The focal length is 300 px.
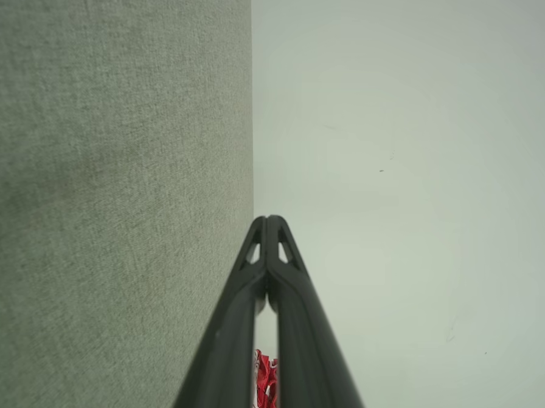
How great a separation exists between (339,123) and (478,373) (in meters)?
0.544

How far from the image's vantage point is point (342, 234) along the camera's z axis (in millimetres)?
575

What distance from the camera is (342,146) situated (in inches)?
19.46

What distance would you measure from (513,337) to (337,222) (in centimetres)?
37.9

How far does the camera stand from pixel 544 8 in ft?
1.256

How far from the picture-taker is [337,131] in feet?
1.595

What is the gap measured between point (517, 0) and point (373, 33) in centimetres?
18.6

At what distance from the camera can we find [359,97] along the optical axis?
464 mm

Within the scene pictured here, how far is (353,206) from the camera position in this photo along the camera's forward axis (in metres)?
0.534

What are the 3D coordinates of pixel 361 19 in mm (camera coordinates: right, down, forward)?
(131, -274, 443)

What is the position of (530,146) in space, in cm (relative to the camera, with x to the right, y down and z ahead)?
(37.4, -8.4, 42.6)

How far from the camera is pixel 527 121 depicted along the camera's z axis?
418mm

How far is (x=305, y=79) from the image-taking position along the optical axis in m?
0.471

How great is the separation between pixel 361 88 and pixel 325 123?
7.4 centimetres

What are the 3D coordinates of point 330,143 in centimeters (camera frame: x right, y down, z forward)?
(9.6, -10.1, 49.7)

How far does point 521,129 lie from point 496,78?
0.272 ft

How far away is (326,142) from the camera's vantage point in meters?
0.498
